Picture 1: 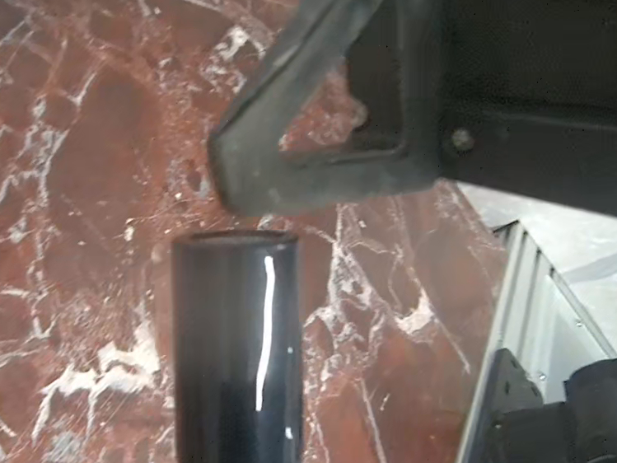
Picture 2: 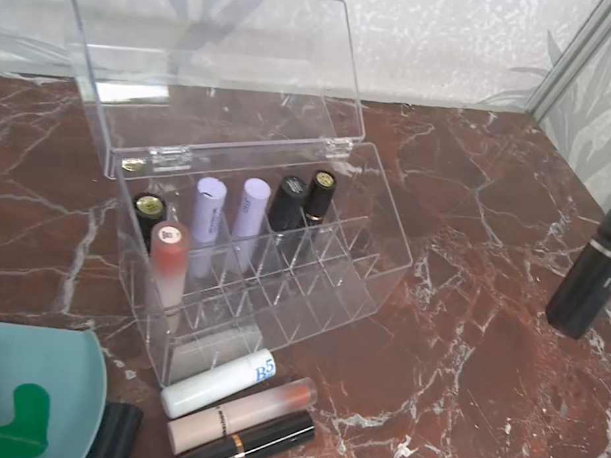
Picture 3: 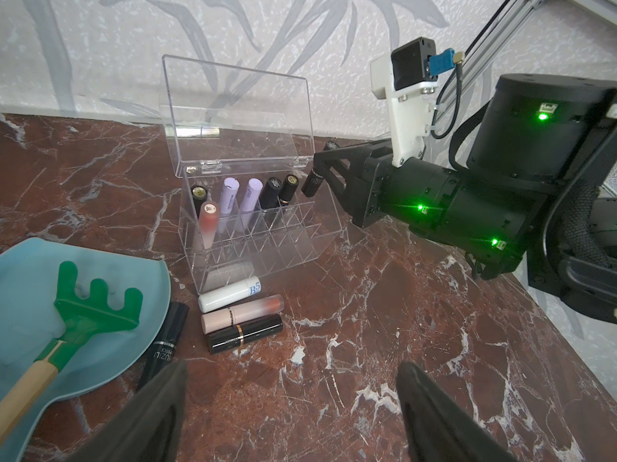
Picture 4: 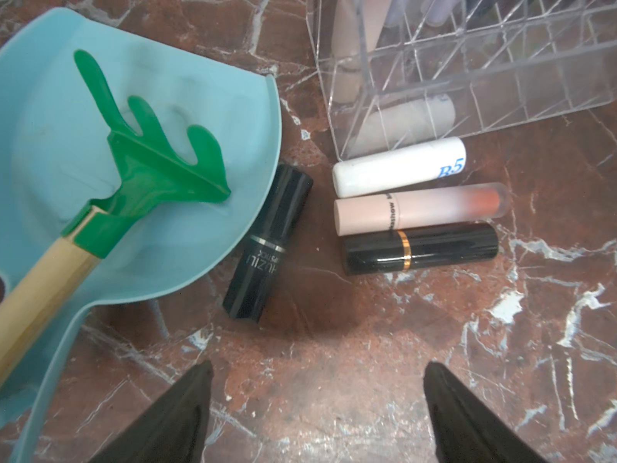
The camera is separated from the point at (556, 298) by 147 millimetres.
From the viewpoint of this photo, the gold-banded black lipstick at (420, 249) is 130 millimetres away.
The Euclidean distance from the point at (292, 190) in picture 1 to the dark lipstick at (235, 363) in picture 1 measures 42 millimetres.
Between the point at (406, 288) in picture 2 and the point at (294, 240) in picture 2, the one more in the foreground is the point at (294, 240) in picture 2.
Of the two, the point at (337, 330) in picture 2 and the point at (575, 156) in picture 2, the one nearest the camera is the point at (337, 330) in picture 2.
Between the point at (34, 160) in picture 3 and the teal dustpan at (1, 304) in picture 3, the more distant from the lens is the point at (34, 160) in picture 3.
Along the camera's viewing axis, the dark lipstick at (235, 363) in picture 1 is 77 millimetres out.
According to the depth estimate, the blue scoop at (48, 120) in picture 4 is 146 millimetres from the camera.
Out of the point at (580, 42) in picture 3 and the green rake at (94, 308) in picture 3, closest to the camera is the green rake at (94, 308) in picture 3.
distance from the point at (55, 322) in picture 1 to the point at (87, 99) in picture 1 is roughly 148 millimetres
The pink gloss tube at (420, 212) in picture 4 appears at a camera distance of 132 millimetres.
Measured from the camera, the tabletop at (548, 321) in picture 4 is 146 millimetres away.
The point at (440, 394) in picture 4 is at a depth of 81 millimetres.
